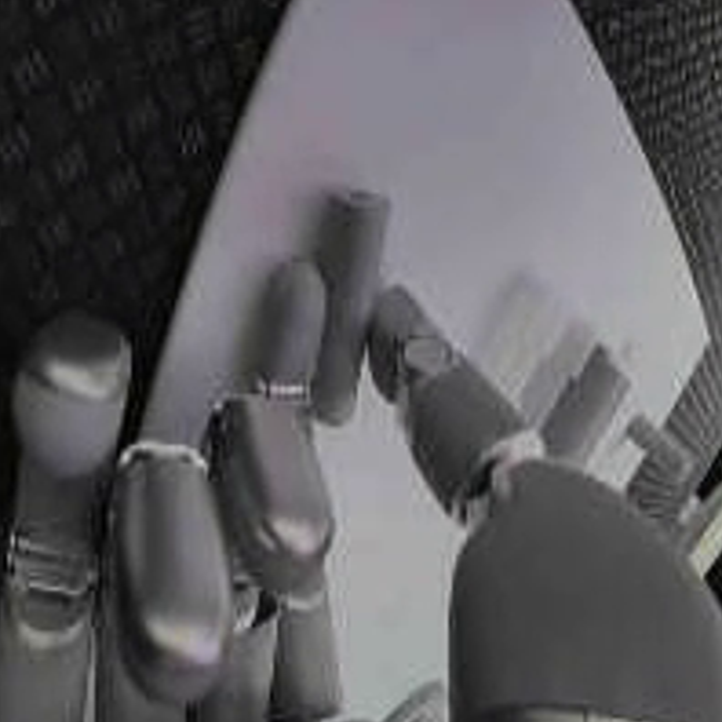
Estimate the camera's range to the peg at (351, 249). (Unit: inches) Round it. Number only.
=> 5
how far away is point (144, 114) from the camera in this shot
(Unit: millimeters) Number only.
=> 92
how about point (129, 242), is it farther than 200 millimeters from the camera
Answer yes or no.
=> no
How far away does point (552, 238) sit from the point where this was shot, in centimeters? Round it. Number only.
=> 17
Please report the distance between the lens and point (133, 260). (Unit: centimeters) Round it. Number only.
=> 10
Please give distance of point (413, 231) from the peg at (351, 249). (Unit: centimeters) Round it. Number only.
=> 3
